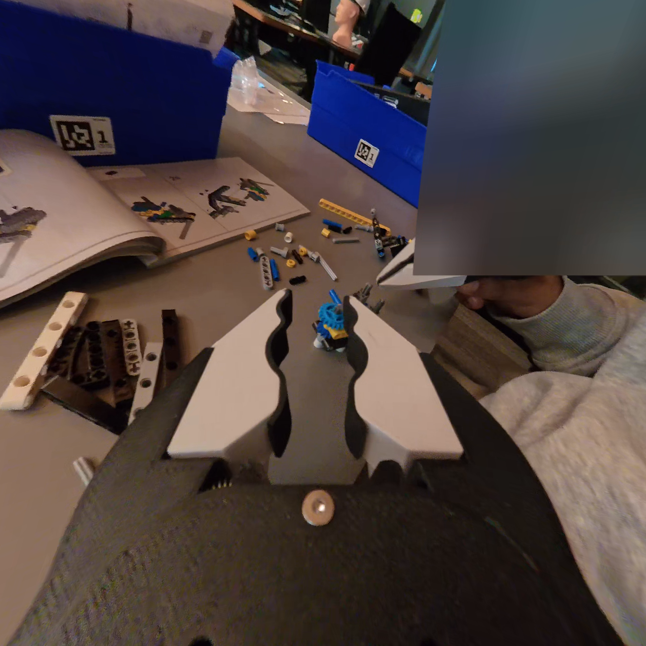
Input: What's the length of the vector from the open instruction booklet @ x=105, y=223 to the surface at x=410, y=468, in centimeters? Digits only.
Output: 21.6
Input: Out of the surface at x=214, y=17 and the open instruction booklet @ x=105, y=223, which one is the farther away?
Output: surface at x=214, y=17
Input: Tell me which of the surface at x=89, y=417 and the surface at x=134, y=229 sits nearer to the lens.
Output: surface at x=89, y=417
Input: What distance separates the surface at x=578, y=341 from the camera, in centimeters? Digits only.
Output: 23.9
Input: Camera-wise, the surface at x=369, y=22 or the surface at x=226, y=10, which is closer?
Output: surface at x=226, y=10
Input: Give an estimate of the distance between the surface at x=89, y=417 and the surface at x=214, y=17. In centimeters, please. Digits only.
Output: 31.3
